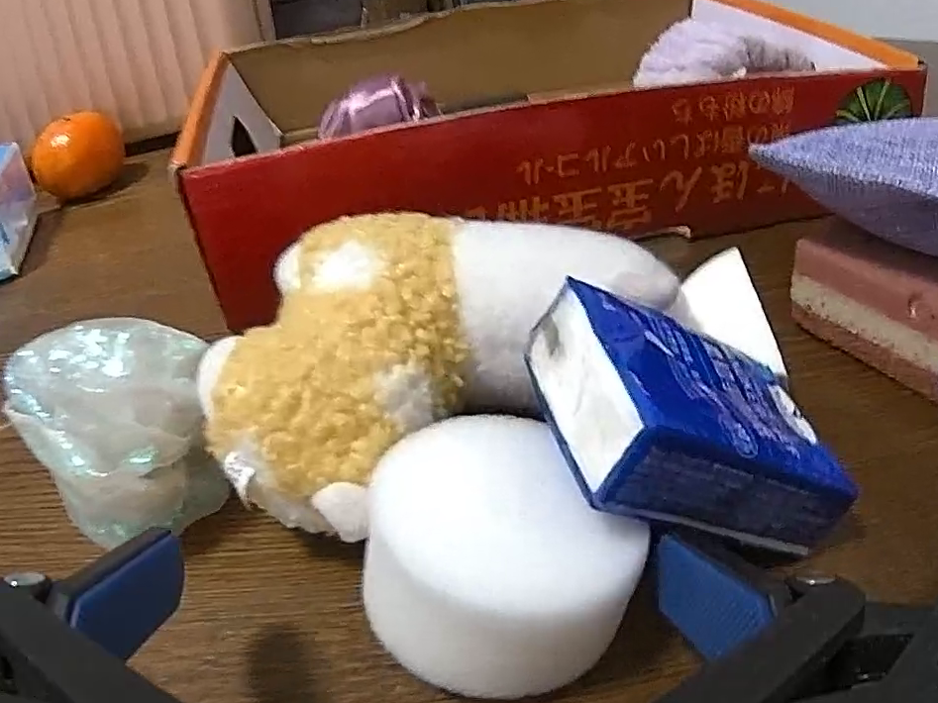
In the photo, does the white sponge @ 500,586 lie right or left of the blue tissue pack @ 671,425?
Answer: left
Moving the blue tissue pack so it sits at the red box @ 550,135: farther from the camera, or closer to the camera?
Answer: farther
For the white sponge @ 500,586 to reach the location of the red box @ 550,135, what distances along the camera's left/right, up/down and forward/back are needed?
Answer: 3.1 centimetres to the right / 12.0 centimetres up / 12.1 centimetres forward
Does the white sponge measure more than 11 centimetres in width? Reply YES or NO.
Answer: NO
